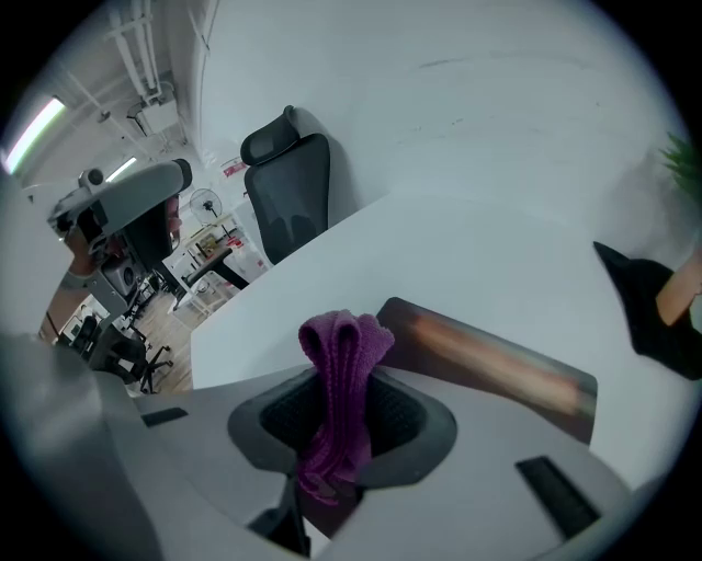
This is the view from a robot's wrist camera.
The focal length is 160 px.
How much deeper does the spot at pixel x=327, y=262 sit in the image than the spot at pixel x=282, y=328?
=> 7.8 centimeters
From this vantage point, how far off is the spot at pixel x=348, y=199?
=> 59.9 centimeters
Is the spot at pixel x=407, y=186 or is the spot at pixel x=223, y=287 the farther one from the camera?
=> the spot at pixel x=223, y=287
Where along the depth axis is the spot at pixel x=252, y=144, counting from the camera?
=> 54.3 centimeters
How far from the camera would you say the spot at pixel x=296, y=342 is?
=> 17.2 centimeters
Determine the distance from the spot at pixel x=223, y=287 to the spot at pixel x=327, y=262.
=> 187.1 centimeters
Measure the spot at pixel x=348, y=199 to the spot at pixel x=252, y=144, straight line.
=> 51.6 centimeters
